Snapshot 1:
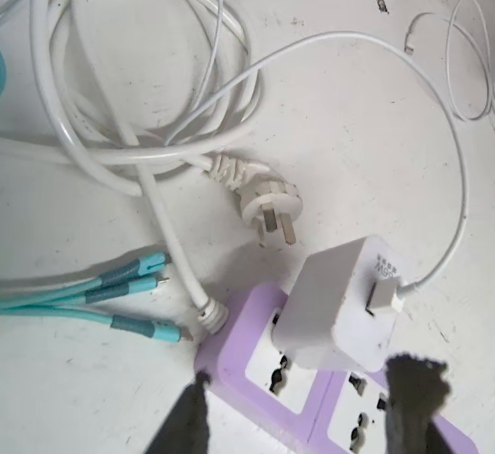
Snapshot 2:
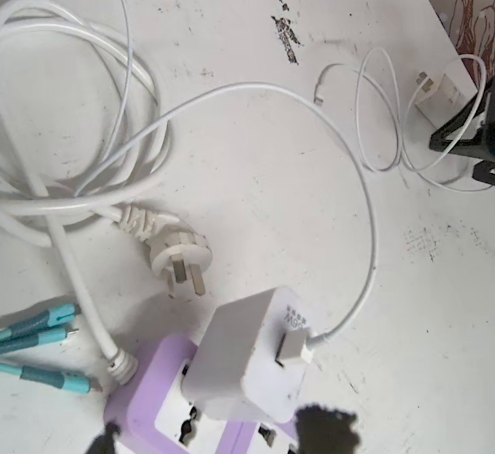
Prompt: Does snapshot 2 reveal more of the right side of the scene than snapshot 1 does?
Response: Yes.

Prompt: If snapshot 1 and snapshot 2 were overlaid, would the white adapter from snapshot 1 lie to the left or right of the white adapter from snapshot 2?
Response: Right.

